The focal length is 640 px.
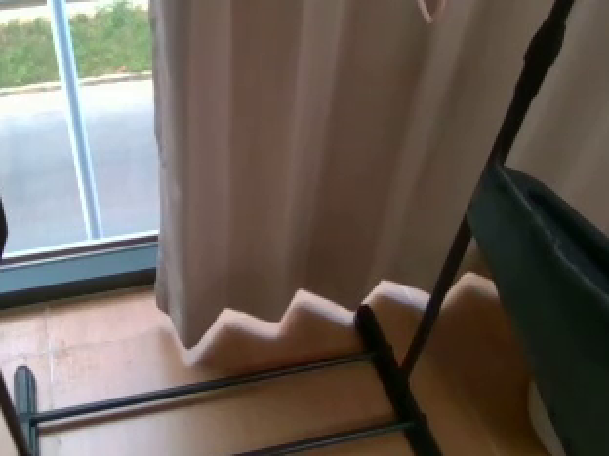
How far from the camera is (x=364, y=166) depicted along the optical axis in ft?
3.970

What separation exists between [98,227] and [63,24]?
1.690 ft

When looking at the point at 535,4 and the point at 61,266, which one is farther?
the point at 61,266

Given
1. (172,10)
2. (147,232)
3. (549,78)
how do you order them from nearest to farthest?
(172,10), (549,78), (147,232)

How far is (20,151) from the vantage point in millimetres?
1270

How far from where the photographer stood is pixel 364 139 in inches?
45.68

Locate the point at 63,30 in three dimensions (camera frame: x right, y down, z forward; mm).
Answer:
(-463, -382, 1165)

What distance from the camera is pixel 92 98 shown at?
50.68 inches

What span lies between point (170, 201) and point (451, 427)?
2.427 ft

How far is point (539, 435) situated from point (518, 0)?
2.725 ft

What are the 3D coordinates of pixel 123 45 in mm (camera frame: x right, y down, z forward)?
(-367, -371, 1250)

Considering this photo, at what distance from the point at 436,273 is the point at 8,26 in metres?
1.043

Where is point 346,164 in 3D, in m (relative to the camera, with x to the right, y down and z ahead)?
(0.069, -0.118, 1.208)

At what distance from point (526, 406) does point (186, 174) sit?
0.873 m

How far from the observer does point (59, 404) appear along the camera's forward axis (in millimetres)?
1273

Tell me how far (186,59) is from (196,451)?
770 mm

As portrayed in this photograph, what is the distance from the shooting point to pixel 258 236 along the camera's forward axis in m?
1.236

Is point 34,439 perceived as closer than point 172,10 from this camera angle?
No

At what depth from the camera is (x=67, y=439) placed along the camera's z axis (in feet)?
4.027

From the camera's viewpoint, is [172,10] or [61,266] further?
[61,266]

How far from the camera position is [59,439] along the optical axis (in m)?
1.225

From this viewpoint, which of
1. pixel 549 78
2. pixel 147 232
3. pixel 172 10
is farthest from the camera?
pixel 147 232

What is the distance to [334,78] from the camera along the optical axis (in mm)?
1045
